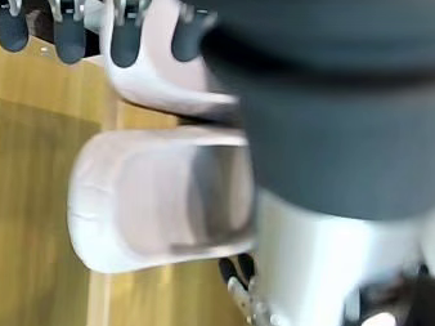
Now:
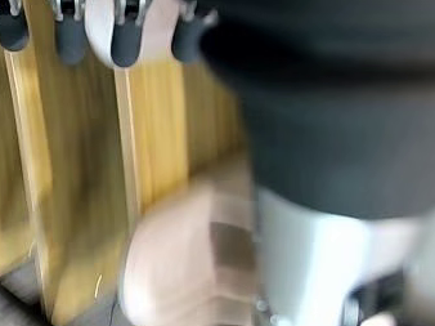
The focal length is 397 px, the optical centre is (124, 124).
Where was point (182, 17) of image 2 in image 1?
on the gripper
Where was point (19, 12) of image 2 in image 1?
on the gripper
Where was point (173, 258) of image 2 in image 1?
out of view
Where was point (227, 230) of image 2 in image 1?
out of view
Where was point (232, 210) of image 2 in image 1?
out of view
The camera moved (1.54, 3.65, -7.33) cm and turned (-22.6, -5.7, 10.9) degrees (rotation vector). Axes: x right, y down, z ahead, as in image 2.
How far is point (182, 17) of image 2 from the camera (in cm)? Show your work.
Same point in image 1: it moves with the camera, so can't triangulate
Estimated depth ≈ 15.2 cm
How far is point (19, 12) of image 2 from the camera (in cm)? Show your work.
Same point in image 1: it moves with the camera, so can't triangulate
Estimated depth ≈ 14.6 cm
